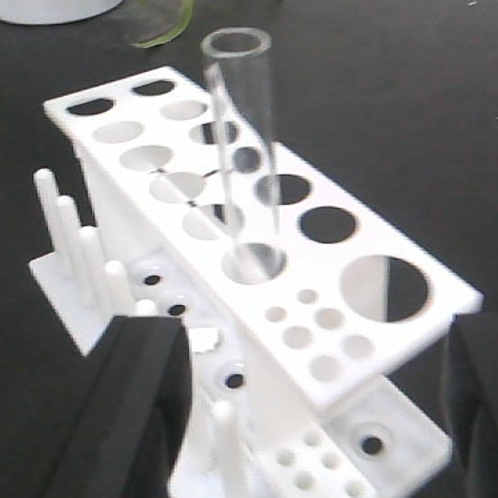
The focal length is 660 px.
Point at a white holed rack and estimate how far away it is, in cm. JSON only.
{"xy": [302, 438], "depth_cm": 26.7}
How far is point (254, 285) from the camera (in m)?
0.228
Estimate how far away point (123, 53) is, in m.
0.609
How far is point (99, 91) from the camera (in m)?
0.348
